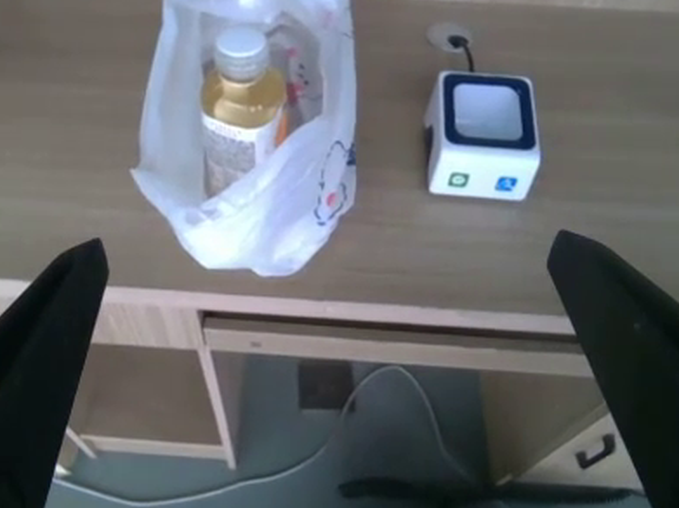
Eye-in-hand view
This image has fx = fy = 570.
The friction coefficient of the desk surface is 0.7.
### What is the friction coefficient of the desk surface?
0.7

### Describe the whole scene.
A camera between two black gripper fingers looks down at a wood-grain desk holding an open white plastic bag with a bottle inside and a white box-shaped device with a dark-framed top. Below the desk edge are an open shelf compartment, a drawer with a dark handle, and a pale cable running across a grey-blue floor.

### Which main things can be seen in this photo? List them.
Plastic bag, bottle, white box-shaped device, desk, cables, gripper fingers

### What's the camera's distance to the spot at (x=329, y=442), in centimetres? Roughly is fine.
In this image, the depth of the spot at (x=329, y=442) is roughly 112 cm.

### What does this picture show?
It shows a wooden desk seen from above, with a bottle in a white plastic bag and a small white device on top, framed by two black gripper fingers.

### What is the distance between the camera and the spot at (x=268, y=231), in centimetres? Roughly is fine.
In camera coordinates, the spot at (x=268, y=231) has a depth of 43 cm.

